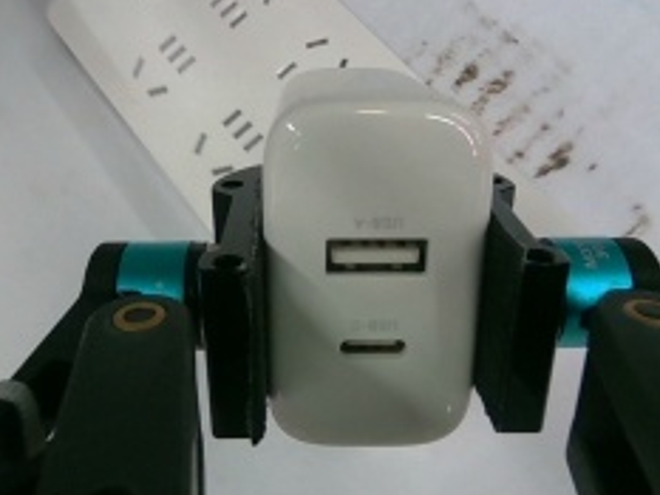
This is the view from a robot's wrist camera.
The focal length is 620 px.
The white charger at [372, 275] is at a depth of 9.3 cm.
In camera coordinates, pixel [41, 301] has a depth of 24.2 cm.
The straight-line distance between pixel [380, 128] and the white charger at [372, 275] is 2.2 cm.
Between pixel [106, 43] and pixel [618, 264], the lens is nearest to pixel [618, 264].
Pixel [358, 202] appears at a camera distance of 9.0 cm.
